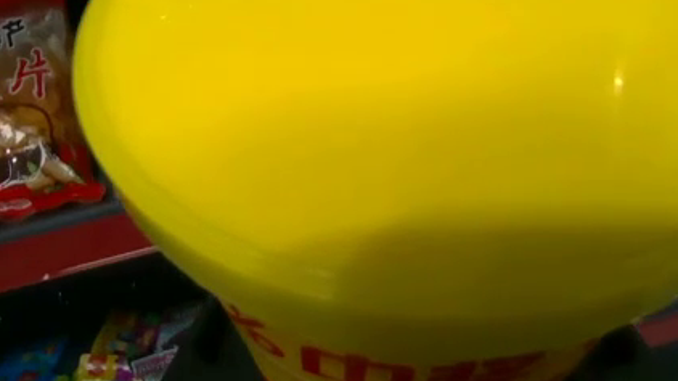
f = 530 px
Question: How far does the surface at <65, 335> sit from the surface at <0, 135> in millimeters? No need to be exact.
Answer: 533 mm

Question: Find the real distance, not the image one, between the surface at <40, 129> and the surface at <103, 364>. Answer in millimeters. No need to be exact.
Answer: 486 mm

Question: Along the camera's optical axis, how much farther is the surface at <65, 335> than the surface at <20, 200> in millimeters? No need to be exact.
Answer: 420 mm

